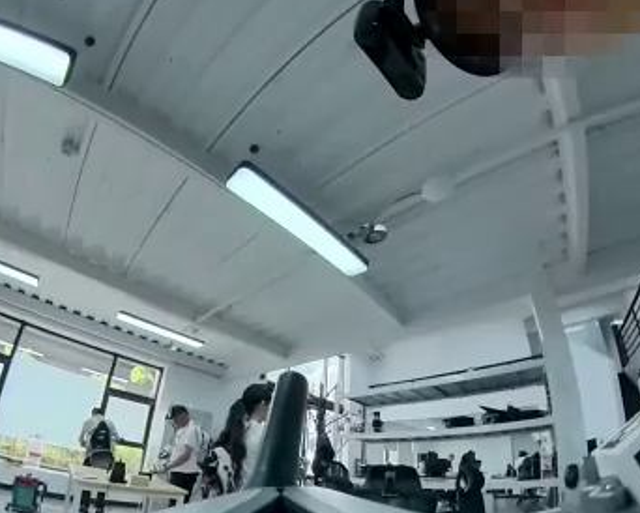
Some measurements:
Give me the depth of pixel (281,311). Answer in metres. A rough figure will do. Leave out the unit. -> 2.8
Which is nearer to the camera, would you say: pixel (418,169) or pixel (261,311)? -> pixel (418,169)
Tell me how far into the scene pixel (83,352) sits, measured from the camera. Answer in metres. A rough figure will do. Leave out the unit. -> 2.8
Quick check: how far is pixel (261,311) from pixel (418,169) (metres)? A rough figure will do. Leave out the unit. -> 2.0
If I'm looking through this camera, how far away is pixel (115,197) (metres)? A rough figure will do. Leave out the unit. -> 1.7
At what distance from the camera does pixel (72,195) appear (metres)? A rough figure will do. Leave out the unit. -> 1.6
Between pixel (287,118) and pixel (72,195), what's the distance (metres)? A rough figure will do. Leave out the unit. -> 1.6
